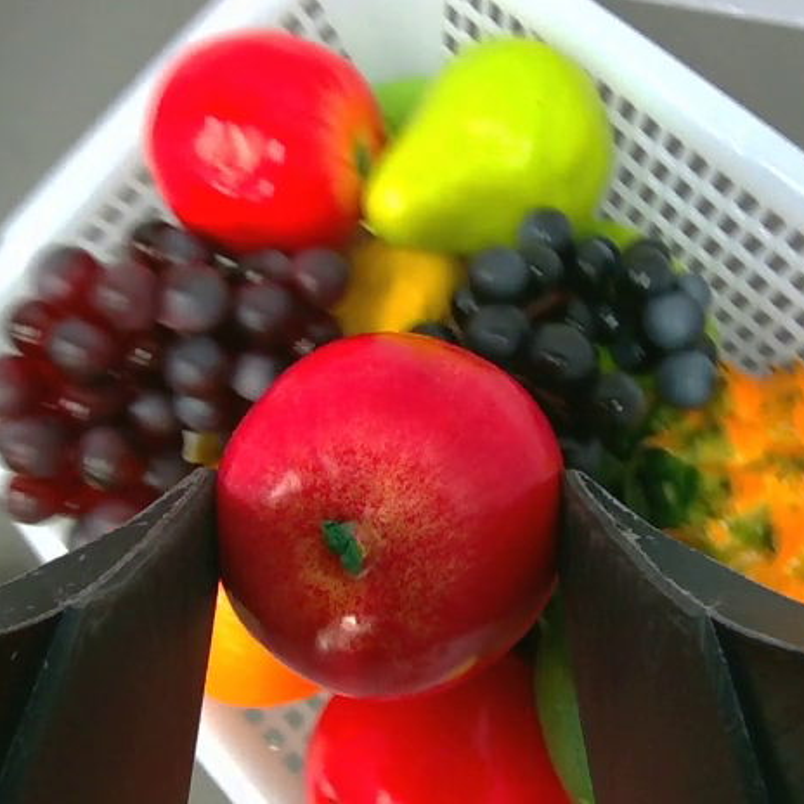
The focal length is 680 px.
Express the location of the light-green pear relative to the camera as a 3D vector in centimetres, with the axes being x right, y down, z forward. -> (2.6, -8.1, 21.4)
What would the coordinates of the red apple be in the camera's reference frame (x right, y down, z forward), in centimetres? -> (-0.4, 1.9, 11.2)
